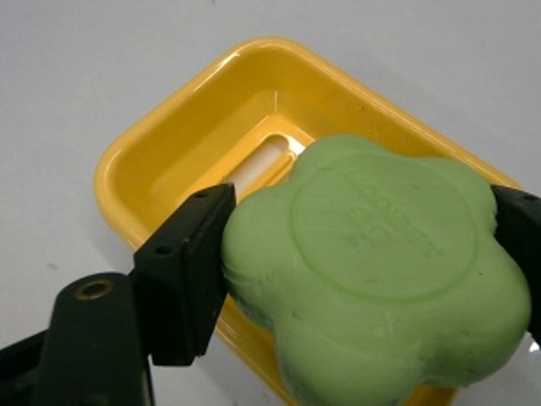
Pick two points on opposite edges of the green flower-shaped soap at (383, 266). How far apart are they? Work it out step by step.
Actual size ≈ 5.5 cm
Endpoints: (250, 317), (494, 224)
Size in pixels = √((494 - 250)² + (317 - 224)²) = 261 px
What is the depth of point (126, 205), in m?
0.120
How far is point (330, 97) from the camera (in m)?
0.145
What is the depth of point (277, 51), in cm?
14.7
